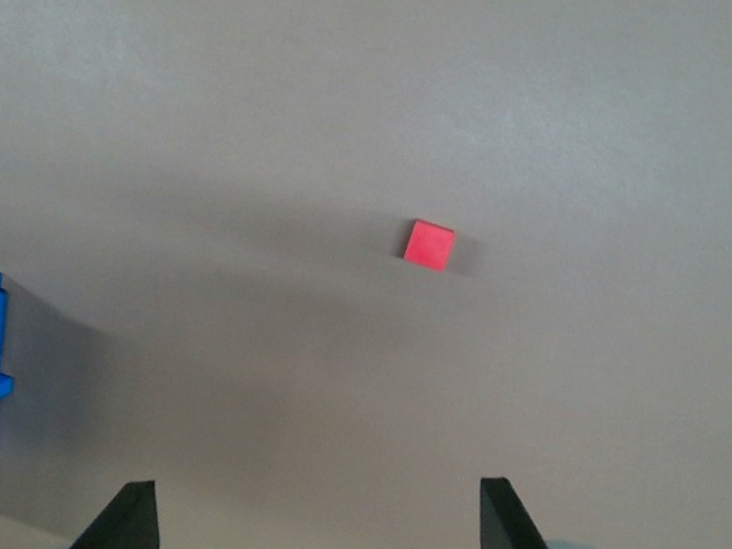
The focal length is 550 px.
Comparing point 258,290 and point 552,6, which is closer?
point 552,6

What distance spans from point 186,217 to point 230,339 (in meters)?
0.128

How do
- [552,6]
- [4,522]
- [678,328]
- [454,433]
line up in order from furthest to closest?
[4,522], [454,433], [678,328], [552,6]

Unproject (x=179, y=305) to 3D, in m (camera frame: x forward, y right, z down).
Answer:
(0.550, -0.189, 0.032)

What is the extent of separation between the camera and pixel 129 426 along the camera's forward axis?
1.922 ft

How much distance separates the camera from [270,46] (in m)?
0.489

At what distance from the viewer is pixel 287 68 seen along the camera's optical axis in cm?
49.1

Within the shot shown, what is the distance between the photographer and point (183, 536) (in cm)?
60.2

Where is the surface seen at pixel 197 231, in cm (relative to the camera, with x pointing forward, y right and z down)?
(53.2, -16.4, -4.1)

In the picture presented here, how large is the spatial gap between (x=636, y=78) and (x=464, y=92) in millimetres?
137

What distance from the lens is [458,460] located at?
0.536 m

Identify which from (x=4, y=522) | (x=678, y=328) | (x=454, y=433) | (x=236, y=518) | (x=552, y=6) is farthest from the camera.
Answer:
(x=4, y=522)

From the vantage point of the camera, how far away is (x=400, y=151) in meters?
0.490

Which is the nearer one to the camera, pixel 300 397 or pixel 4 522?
pixel 300 397

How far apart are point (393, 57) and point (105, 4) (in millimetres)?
272

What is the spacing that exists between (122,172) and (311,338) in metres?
0.245

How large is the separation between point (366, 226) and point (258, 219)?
4.07 inches

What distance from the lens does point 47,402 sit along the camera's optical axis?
1.957 feet

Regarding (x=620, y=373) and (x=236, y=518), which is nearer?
(x=620, y=373)

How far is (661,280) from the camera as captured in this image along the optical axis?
477 millimetres

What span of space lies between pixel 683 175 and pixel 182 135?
442 mm

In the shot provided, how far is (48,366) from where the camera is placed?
0.587 m

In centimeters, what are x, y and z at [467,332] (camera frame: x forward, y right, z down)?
(51.1, 9.4, 5.4)
